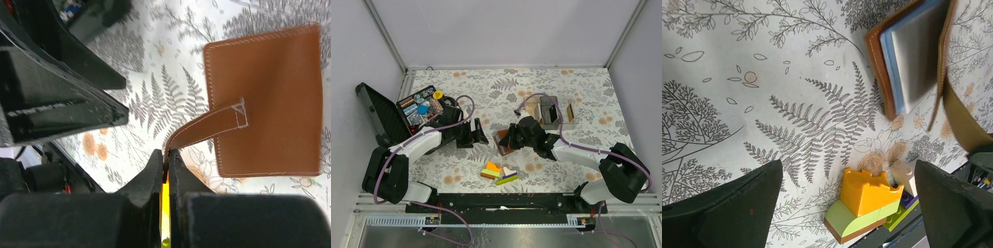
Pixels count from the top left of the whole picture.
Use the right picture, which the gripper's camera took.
Tell me the sideways distance I'd have to cover to line up with the card holder at (880,61). Answer in millimetres. Return JSON. Positive means left.
Answer:
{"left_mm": -24}
Left or right of the gripper: the grey credit card at (919,53)? Return JSON.
Answer:
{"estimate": "right"}
How much does the wrist need to advance for the fingertips to be even with the grey credit card at (919,53), in millimetres? Return JSON.
Answer:
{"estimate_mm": 114}
Give the along-axis distance from the fingertip plane to the card holder at (880,61). Answer in millimetres. Return JSON.
Answer:
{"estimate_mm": 90}
